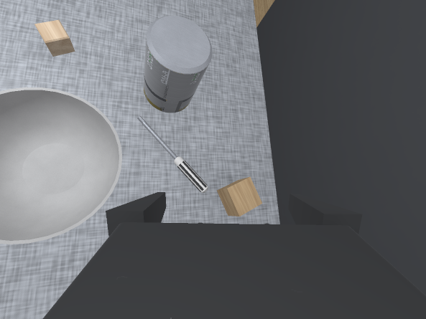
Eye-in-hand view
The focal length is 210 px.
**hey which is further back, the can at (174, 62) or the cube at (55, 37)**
cube

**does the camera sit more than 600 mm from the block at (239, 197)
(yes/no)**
no

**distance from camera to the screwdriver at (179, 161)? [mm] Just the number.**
293

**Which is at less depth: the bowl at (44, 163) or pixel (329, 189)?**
bowl at (44, 163)

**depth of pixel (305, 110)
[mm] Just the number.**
727

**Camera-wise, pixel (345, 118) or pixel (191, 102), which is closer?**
pixel (191, 102)

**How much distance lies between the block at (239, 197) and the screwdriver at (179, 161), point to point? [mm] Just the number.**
98

